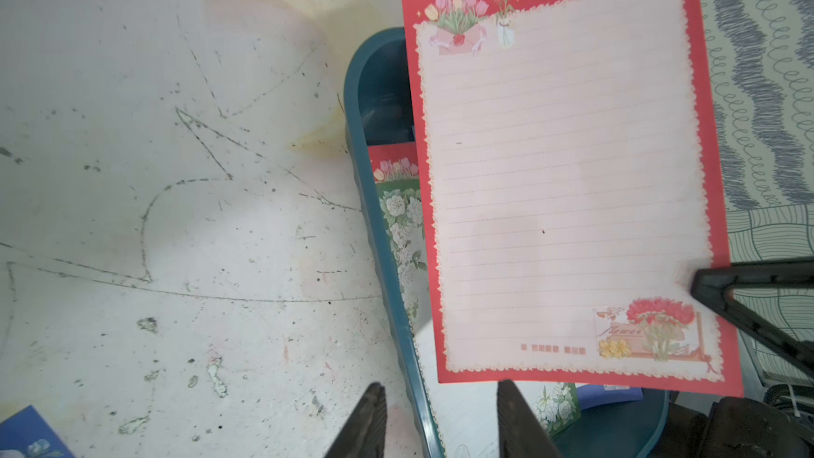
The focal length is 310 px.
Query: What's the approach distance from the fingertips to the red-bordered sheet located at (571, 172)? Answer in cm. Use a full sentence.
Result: Measured along the approach axis, the fingertips are short of the red-bordered sheet located at (571, 172) by 11.8 centimetres.
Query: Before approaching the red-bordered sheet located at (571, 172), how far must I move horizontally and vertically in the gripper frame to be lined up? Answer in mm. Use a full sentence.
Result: To line the gripper up with the red-bordered sheet located at (571, 172) in its own frame, it should move 77 millimetres to the right and 28 millimetres up.
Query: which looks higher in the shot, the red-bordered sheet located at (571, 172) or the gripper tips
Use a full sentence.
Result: The red-bordered sheet located at (571, 172) is higher in the shot.
